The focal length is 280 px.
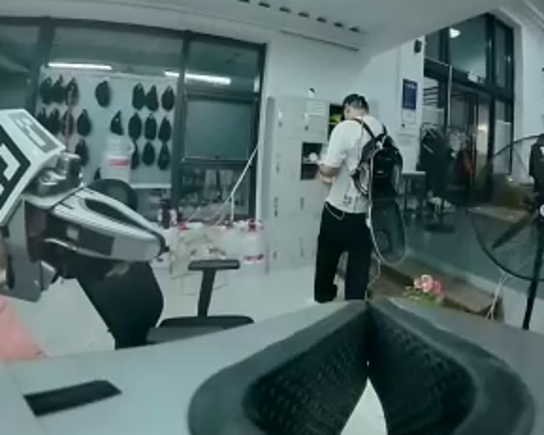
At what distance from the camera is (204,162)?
3299mm

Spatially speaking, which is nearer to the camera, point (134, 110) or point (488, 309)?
point (488, 309)

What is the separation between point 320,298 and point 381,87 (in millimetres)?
2665

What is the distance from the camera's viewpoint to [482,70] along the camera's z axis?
3767 mm

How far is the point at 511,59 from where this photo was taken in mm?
3811

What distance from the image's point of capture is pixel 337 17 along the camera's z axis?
261.2cm

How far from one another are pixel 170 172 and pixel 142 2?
5.710 feet

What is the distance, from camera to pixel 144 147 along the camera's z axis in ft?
10.210

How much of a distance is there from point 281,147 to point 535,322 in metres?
2.622

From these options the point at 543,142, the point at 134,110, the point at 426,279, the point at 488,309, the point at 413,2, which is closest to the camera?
the point at 426,279

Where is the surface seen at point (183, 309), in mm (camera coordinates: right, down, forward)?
(-705, 721, 2349)

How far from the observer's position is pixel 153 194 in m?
3.230

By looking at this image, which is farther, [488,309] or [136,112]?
[136,112]

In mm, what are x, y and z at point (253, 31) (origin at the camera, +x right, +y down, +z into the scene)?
(-318, -1973, 2769)

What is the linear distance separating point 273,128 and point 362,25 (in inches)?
63.64

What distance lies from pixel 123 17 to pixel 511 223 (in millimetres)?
3843

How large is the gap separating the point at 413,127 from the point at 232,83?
247.5cm

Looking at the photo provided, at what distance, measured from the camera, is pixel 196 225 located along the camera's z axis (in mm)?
2982

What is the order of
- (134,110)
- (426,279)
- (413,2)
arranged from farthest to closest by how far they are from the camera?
(134,110), (413,2), (426,279)

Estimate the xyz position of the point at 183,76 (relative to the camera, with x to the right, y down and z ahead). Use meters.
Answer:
(-1.050, -1.488, 3.012)

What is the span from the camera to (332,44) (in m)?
2.915

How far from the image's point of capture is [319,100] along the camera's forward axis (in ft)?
9.126

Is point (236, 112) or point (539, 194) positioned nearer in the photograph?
point (539, 194)
